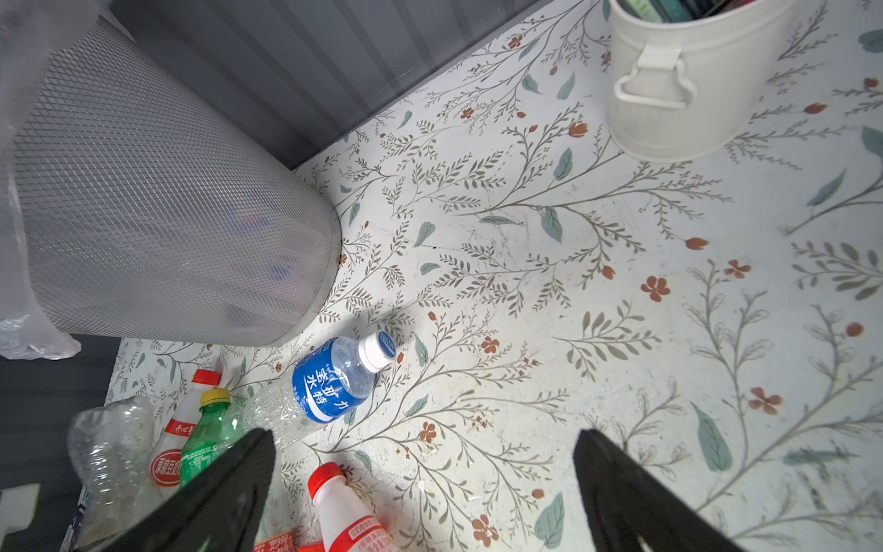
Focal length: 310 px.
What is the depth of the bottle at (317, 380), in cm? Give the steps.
True size ≈ 5.9 cm
Endpoints: (302, 359), (342, 415)
Apparent size = sqrt((342 - 302)^2 + (415 - 359)^2) = 69 px
Depth = focal length * true size / apparent size = 310 * 5.9 / 69 = 26.5 cm
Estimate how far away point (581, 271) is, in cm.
25.0
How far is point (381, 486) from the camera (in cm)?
27.9
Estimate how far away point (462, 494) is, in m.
0.244
